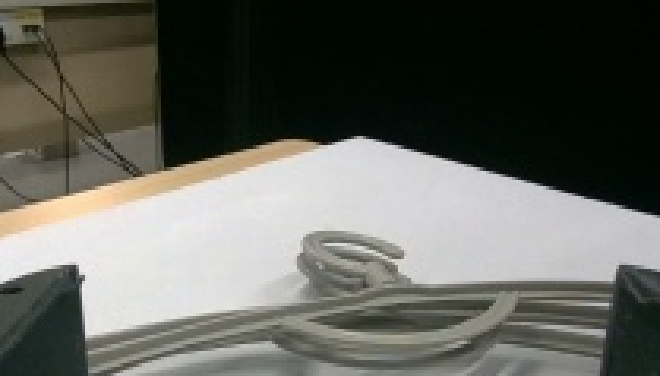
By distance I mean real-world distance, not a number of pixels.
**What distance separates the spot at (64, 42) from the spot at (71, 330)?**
177.2 cm

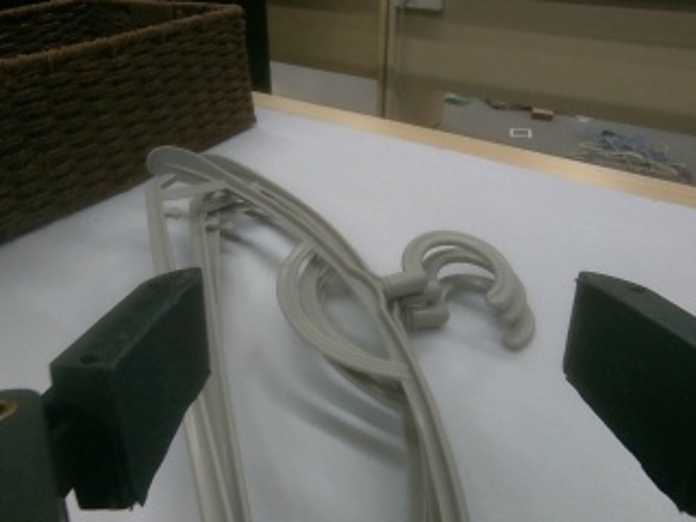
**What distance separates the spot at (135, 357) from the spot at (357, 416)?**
17.5 cm

